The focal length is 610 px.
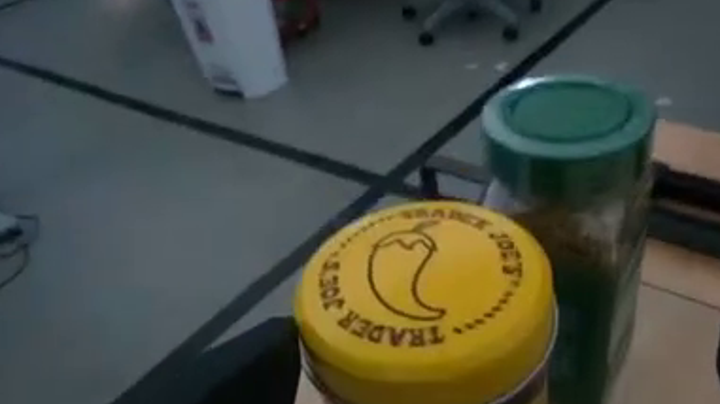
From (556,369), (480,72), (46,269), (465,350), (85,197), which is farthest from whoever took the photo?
(480,72)

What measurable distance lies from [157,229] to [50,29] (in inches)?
96.33

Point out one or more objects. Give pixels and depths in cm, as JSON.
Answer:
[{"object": "yellow-capped jar", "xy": [424, 376], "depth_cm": 9.2}]

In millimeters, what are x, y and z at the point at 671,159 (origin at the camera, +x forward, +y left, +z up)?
(529, -287, 40)

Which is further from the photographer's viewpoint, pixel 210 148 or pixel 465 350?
pixel 210 148

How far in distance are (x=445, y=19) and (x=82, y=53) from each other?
190.4 centimetres

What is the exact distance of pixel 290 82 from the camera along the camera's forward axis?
9.113 feet

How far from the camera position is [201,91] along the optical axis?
2851 millimetres

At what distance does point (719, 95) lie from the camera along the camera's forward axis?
2.072 m

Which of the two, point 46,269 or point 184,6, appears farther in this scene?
point 184,6

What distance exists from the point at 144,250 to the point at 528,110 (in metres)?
1.915

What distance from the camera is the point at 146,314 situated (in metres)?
1.695

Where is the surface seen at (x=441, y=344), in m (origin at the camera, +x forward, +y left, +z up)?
(0.093, -0.013, -0.022)

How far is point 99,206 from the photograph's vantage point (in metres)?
2.192

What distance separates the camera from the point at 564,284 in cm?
15.8

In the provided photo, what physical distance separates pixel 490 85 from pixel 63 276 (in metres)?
1.623

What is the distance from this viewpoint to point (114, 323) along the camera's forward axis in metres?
1.691

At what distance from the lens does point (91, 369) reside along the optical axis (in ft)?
5.144
